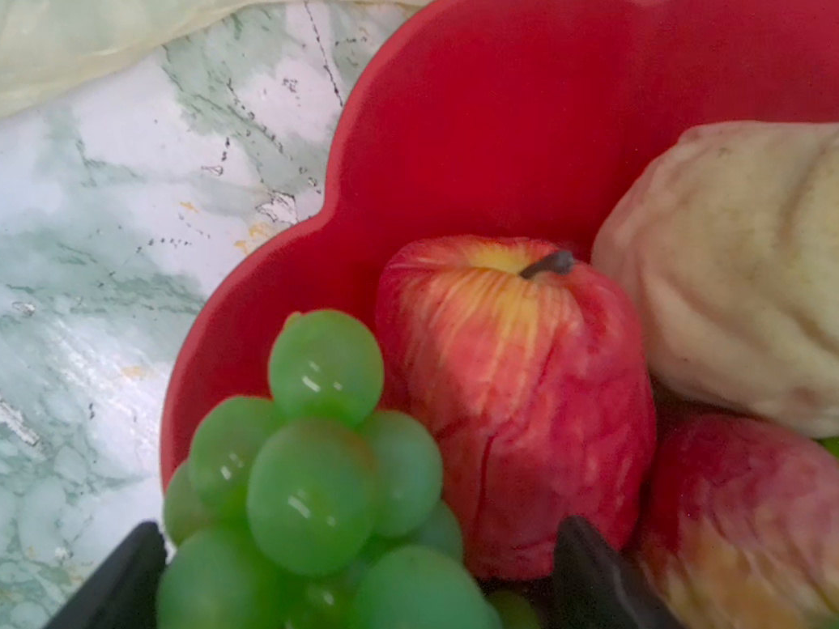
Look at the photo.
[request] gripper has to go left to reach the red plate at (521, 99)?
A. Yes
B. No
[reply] B. No
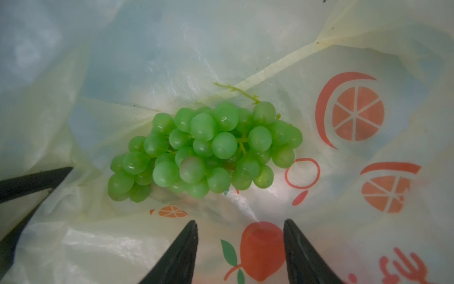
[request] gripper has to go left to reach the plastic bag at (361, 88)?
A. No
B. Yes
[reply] A. No
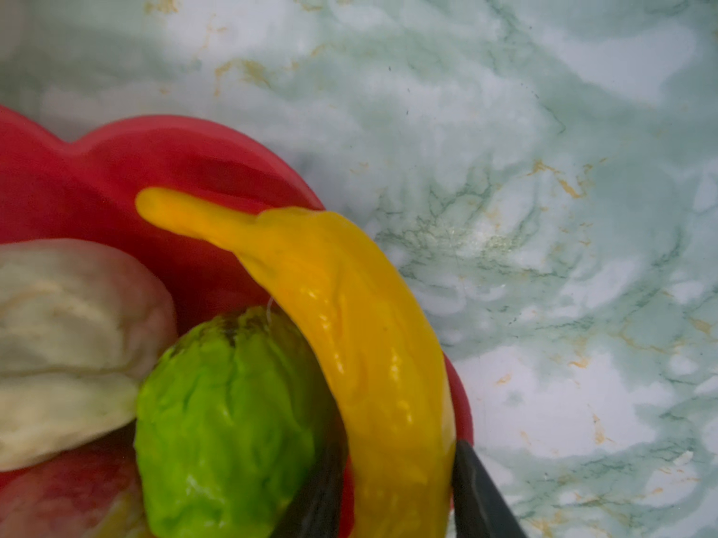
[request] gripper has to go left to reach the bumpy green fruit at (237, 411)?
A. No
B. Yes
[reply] B. Yes
